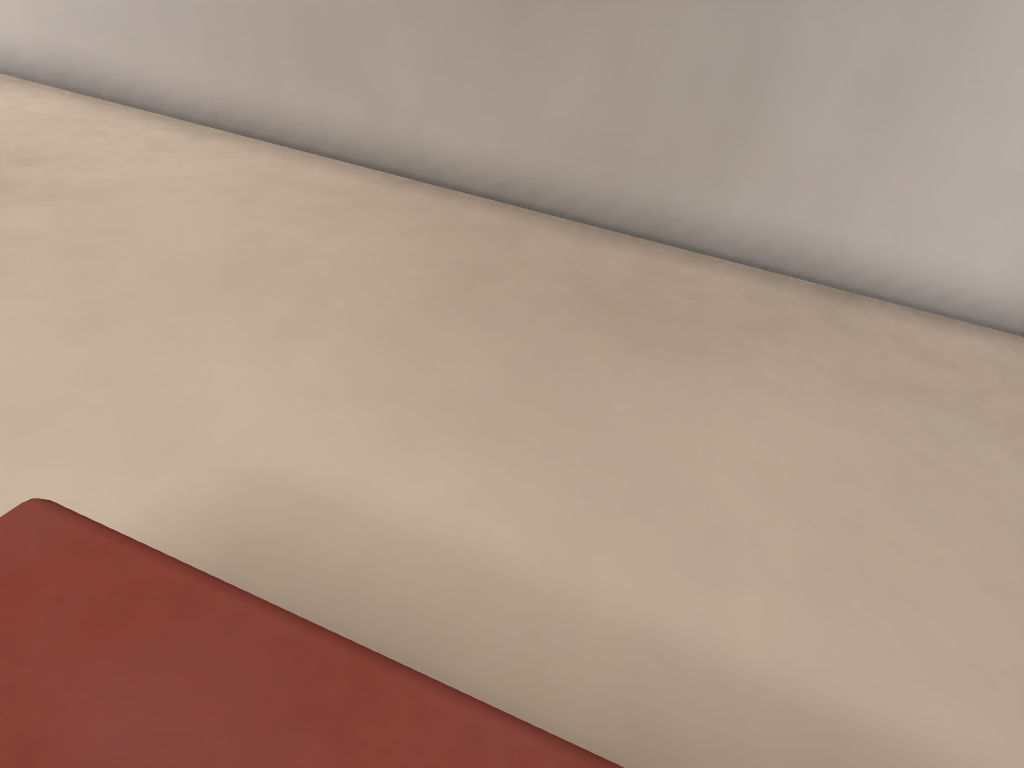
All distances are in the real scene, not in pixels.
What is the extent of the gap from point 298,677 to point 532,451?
16.5 cm

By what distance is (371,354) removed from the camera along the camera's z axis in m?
0.314

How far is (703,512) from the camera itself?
26.3cm

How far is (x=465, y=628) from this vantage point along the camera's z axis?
0.660 feet

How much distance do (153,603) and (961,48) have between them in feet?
1.696

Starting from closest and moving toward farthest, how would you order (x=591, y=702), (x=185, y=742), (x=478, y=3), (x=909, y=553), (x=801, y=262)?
(x=185, y=742) → (x=591, y=702) → (x=909, y=553) → (x=478, y=3) → (x=801, y=262)

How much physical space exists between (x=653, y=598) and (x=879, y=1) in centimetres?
40.4

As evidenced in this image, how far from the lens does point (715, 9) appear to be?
1.373 ft

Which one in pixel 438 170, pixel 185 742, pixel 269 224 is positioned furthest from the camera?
pixel 438 170

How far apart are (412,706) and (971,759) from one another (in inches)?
7.32

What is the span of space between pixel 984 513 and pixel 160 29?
0.661m

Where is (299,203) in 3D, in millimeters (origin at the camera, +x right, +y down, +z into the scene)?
(-152, -129, 448)

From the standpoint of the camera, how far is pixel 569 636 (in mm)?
205

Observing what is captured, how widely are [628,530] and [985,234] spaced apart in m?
0.394

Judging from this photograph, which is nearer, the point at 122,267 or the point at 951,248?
the point at 122,267

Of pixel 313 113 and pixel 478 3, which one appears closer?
pixel 478 3

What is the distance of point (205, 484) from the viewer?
0.230m

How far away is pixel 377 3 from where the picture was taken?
0.467m

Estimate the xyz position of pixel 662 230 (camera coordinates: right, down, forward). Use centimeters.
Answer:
(12.1, -12.4, 50.6)

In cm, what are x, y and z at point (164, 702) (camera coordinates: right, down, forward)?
(-6.2, 5.7, 11.3)

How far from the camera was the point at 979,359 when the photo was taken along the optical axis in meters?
0.430

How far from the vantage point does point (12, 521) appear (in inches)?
5.39
